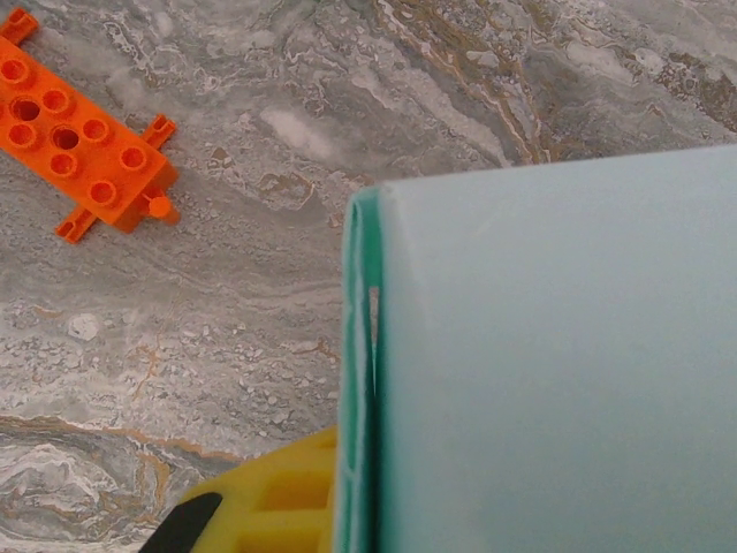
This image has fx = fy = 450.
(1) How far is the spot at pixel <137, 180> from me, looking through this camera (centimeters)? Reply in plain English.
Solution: Approximately 16.1 cm.
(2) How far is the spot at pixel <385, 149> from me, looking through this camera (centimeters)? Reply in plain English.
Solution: Approximately 20.1 cm.
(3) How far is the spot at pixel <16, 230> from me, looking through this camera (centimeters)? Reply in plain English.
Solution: Approximately 17.0 cm.
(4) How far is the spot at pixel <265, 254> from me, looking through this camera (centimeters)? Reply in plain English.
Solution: Approximately 18.7 cm.
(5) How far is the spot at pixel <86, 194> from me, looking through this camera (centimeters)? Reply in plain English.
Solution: Approximately 15.4 cm.
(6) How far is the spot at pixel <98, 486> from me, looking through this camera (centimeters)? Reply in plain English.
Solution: Approximately 16.7 cm.
